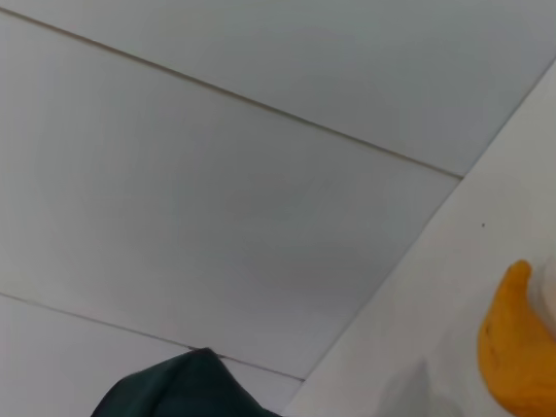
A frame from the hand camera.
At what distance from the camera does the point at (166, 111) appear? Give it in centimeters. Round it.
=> 50cm
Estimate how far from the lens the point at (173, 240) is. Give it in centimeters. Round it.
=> 61cm
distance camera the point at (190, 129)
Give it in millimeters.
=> 510mm
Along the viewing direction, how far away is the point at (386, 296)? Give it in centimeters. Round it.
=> 59cm
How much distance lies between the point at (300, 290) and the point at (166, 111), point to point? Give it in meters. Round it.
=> 0.24m
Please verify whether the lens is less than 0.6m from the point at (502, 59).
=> Yes
